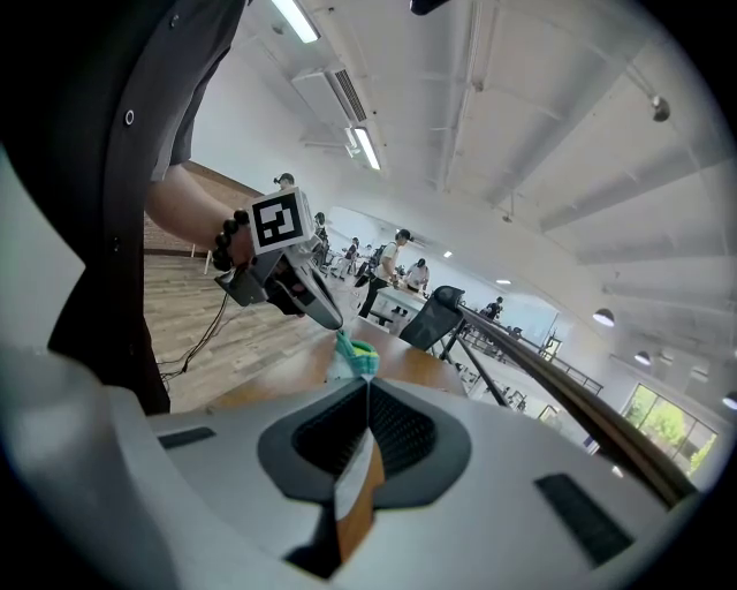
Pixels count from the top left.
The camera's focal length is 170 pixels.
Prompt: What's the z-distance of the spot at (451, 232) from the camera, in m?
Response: I'd say 3.754 meters.

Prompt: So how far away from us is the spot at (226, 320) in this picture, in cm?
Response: About 141.9 centimeters.

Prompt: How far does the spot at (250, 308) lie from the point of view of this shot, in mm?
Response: Somewhere near 1846 millimeters.

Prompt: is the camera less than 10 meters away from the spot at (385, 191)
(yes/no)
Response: yes

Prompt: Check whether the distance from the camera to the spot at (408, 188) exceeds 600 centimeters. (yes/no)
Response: no

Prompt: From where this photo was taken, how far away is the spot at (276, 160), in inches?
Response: It's roughly 100.2 inches from the lens.

